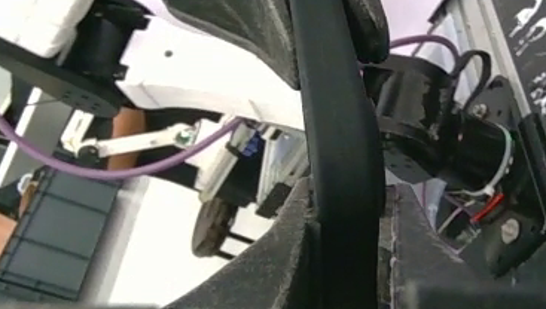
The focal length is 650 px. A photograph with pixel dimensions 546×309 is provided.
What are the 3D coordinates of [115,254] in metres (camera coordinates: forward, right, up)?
(2.698, -0.598, -0.388)

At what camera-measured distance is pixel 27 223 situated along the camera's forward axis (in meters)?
2.658

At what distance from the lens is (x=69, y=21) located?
0.465 meters

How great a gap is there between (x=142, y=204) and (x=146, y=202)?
0.018m

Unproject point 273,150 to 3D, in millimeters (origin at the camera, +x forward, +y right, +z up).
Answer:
(1225, 4, 8)

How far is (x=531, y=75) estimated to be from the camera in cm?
53.9

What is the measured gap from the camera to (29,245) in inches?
103.46

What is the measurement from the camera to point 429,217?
62.1 centimetres

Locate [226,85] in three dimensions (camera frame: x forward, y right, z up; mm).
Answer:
(508, -33, 53)

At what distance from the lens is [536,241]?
45.1cm

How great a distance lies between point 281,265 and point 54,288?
2669mm

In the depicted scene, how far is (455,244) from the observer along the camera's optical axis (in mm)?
559

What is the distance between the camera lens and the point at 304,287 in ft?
0.279

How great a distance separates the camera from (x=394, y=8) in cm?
79.9

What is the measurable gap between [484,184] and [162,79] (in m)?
0.269

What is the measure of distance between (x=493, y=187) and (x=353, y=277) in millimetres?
431

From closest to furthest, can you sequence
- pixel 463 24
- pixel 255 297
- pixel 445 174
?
1. pixel 255 297
2. pixel 445 174
3. pixel 463 24

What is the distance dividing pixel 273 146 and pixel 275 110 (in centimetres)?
73.1

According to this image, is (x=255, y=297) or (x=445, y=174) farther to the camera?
(x=445, y=174)

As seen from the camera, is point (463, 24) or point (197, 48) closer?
point (197, 48)

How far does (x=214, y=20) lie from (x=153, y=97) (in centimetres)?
34.8

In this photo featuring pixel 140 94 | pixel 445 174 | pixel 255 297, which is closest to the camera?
pixel 255 297

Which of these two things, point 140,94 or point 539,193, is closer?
point 539,193
